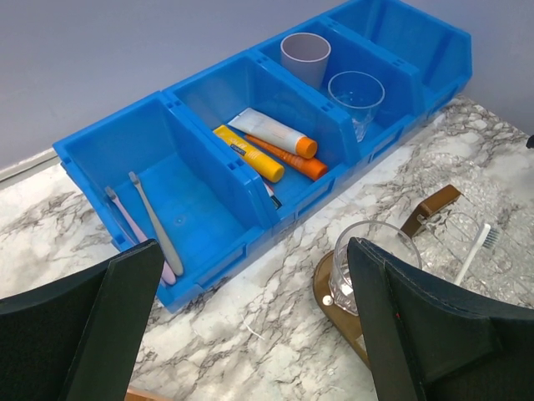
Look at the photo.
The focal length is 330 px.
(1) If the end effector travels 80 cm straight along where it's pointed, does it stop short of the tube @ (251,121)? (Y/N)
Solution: N.
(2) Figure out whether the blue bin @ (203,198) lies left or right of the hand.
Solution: left
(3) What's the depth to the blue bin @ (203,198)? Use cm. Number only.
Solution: 47.8
